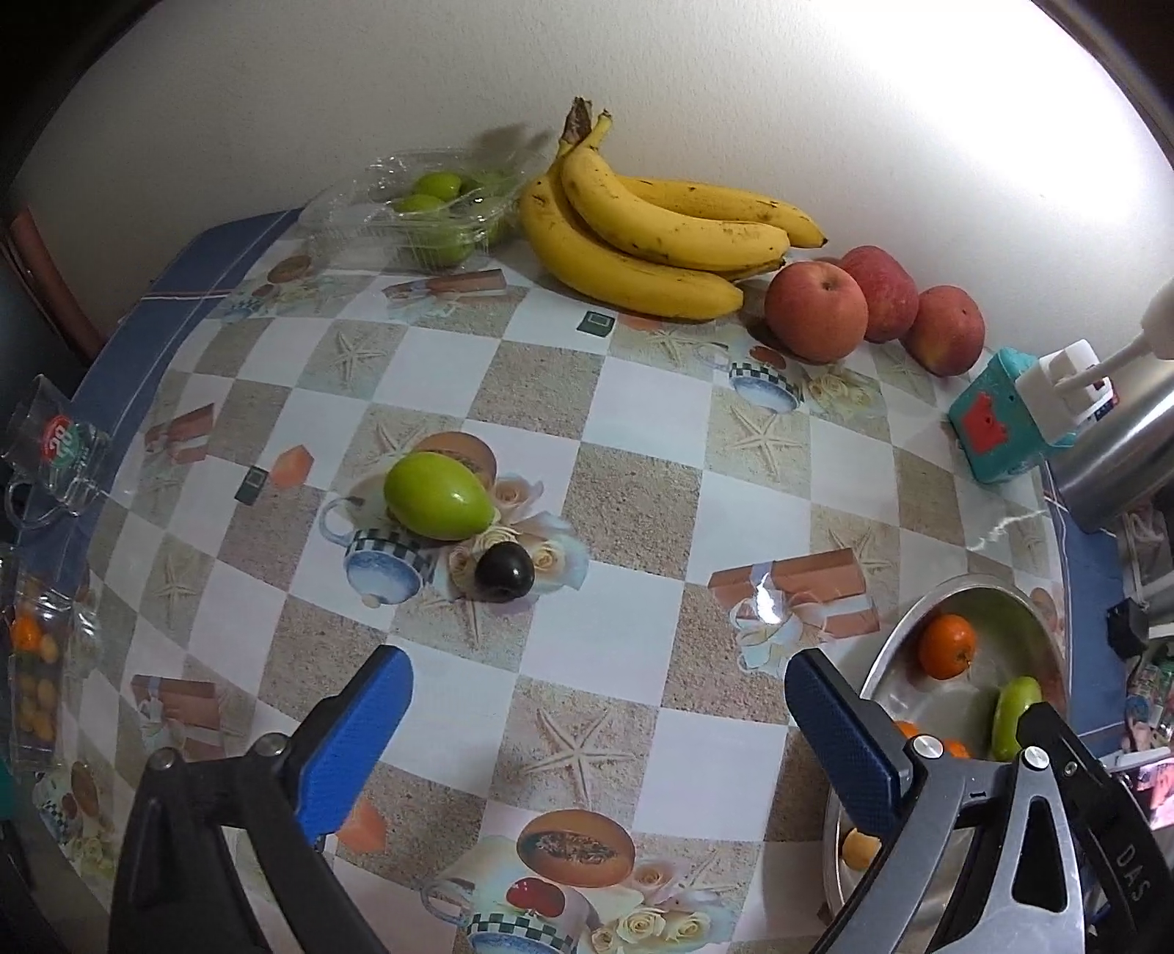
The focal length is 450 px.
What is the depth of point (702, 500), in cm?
22.9
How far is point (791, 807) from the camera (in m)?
0.172
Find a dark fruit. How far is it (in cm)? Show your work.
Pixel: (503, 574)
Edge pixels: (504, 541), (504, 601)
Size in pixels = 601 − 541 = 60 px
True size ≈ 2.7 cm
Distance = focal length × true size / size in pixels = 450 × 2.7 / 60 = 20.2 cm
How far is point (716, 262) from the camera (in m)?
0.245
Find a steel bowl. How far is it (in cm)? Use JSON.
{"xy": [919, 697], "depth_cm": 19.3}
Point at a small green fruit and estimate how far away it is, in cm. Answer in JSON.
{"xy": [434, 183], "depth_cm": 29.9}
